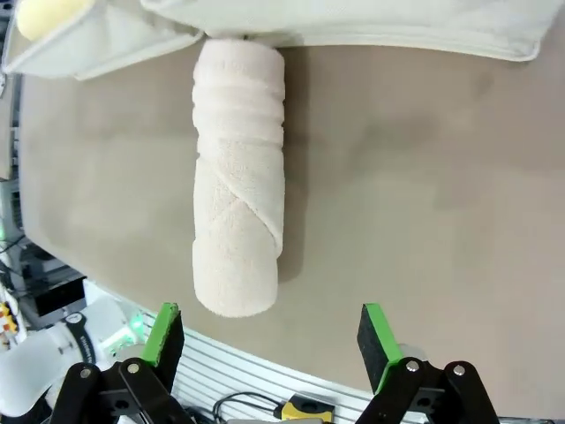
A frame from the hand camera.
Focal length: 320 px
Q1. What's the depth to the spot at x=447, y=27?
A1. 17.3 centimetres

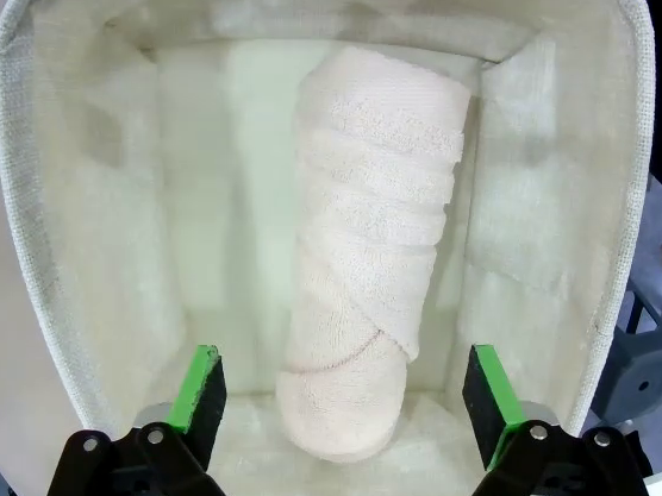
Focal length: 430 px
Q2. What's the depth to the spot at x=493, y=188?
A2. 22.5 centimetres

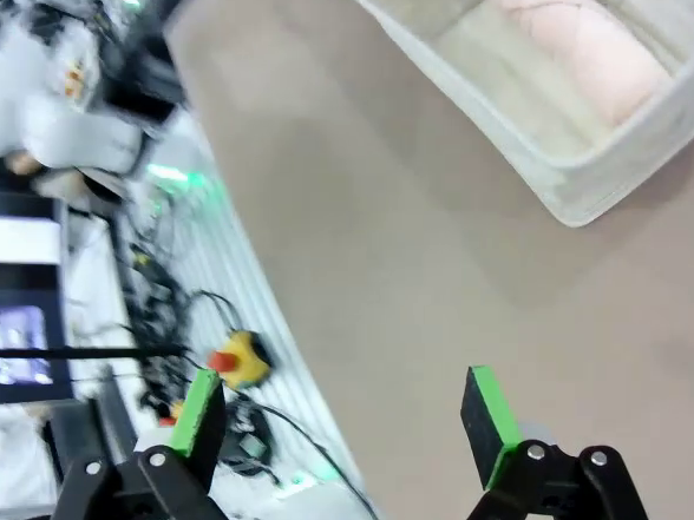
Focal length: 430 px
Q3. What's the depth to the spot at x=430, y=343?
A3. 40.4 centimetres

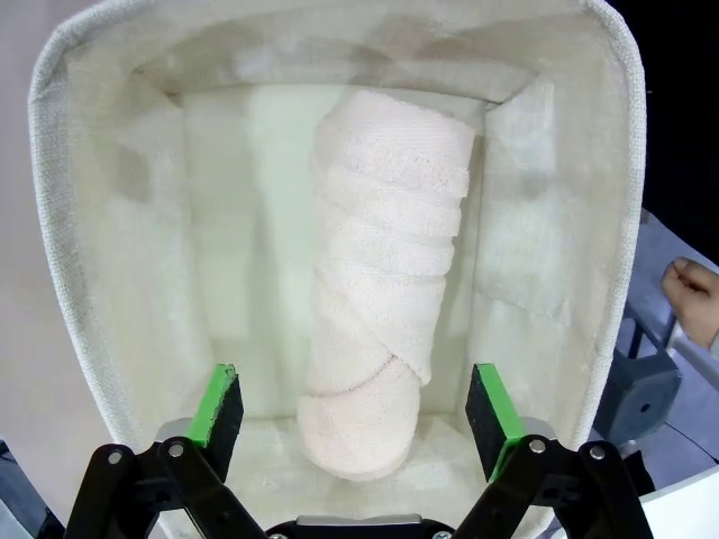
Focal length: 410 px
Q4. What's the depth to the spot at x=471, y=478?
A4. 23.6 centimetres

